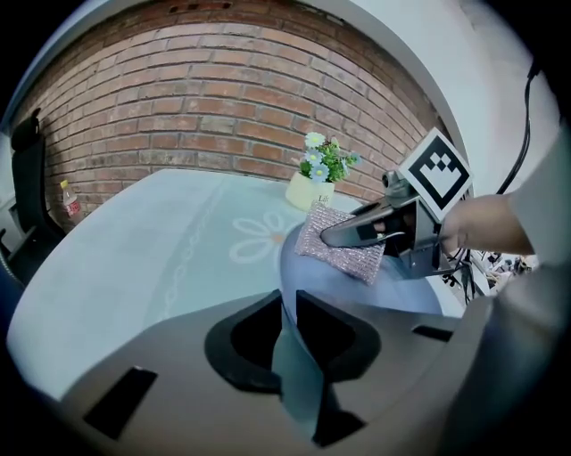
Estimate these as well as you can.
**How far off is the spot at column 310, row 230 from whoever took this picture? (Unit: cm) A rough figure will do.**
19 cm

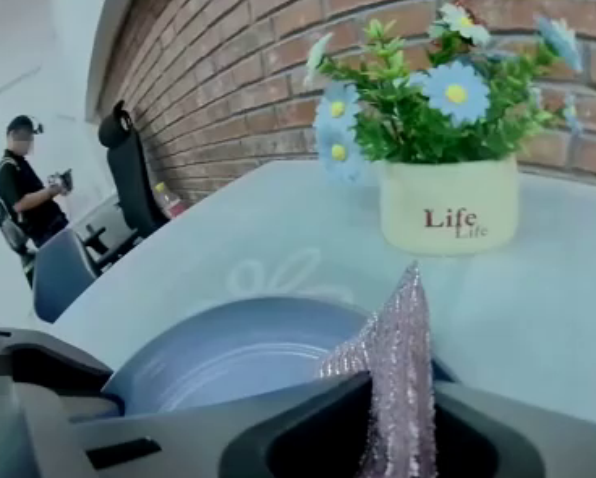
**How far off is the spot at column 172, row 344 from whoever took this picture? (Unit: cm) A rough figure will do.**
17 cm

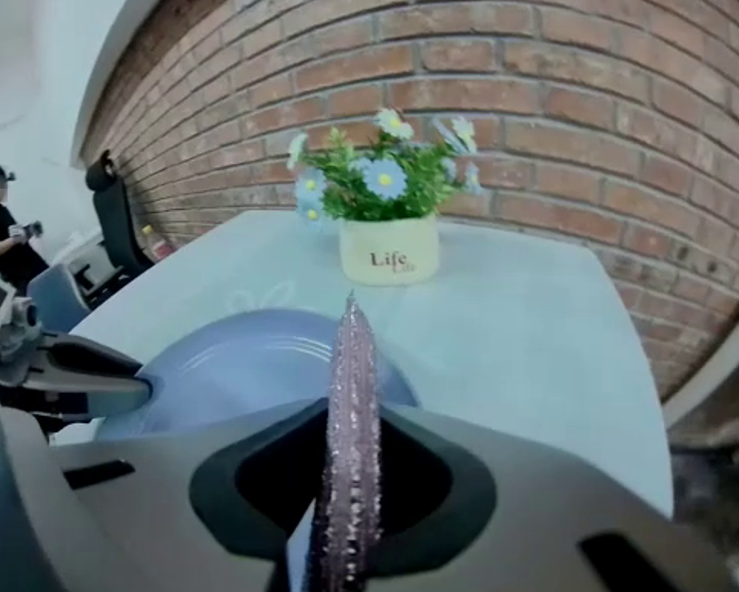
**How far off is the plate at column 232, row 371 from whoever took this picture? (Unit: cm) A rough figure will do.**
18 cm

